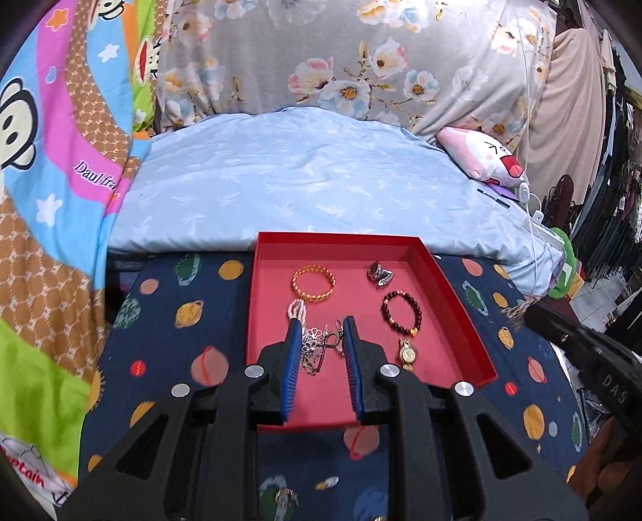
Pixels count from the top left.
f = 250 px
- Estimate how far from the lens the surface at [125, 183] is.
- 14.5 in
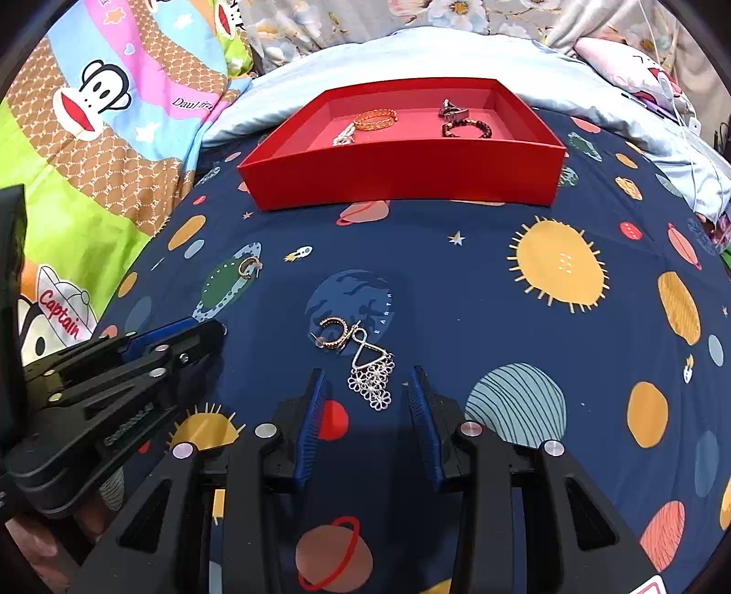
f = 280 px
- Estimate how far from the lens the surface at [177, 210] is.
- 12.0 in
